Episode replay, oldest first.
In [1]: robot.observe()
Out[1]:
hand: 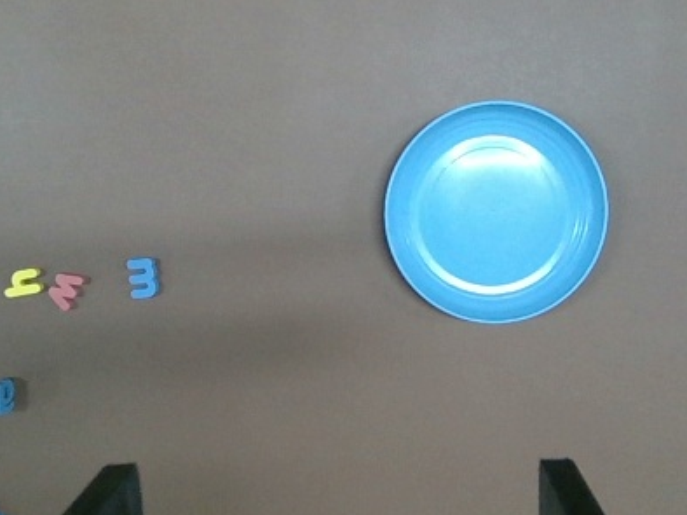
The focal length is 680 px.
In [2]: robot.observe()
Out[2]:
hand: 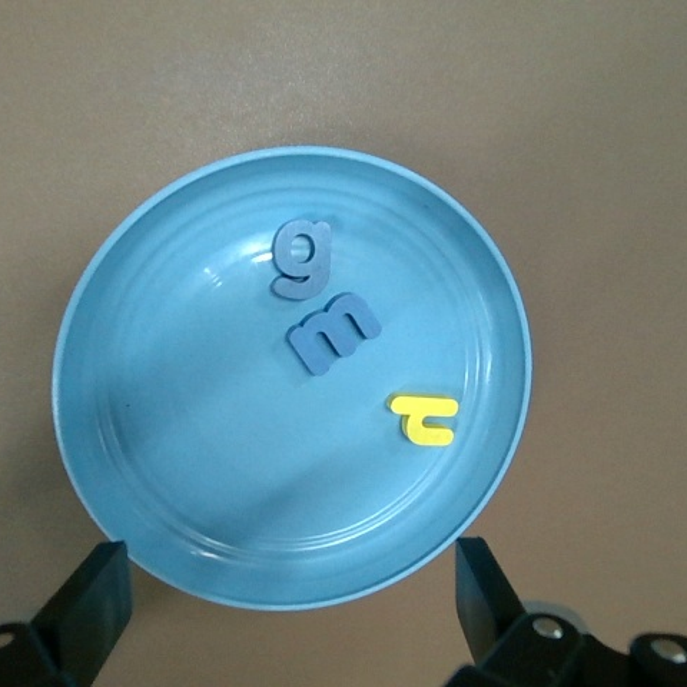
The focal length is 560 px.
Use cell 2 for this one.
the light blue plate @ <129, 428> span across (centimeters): 19.4
